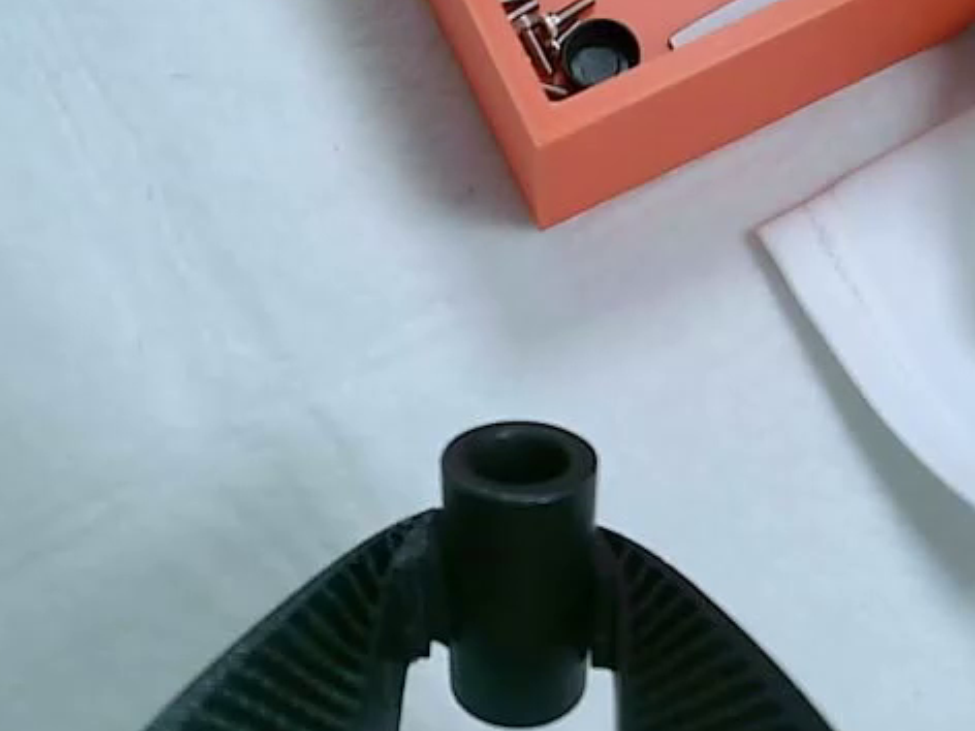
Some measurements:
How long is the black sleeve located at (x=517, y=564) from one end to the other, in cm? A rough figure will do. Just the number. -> 4
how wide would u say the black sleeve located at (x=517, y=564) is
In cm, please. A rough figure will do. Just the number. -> 2
